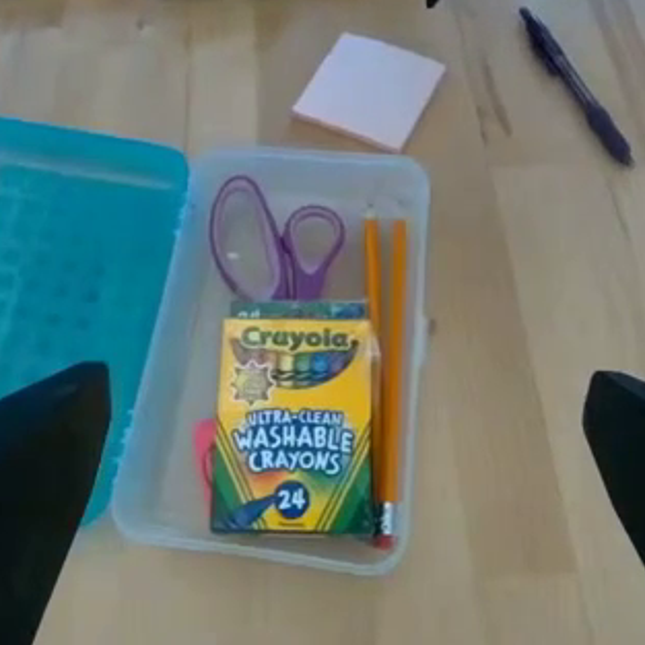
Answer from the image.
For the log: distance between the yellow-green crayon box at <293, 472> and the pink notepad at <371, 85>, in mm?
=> Approximately 262 mm.
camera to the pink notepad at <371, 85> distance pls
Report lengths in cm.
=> 43.5 cm, roughly.
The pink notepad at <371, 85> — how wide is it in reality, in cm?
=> Probably around 7.7 cm.
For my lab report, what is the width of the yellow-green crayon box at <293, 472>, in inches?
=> About 2.7 in across.
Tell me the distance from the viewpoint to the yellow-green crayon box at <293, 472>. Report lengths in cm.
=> Looks like 29.0 cm.
